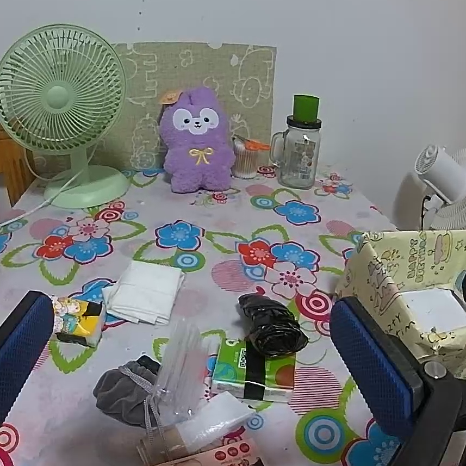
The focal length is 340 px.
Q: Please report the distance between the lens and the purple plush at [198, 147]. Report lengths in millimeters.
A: 637 mm
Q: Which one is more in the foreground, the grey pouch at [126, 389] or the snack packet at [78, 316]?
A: the grey pouch
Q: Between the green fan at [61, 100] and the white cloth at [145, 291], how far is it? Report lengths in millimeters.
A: 308 mm
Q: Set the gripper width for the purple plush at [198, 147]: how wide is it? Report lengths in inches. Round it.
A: 5 in
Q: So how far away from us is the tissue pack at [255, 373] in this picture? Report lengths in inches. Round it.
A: 10 in
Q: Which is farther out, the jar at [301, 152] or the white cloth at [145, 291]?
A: the jar
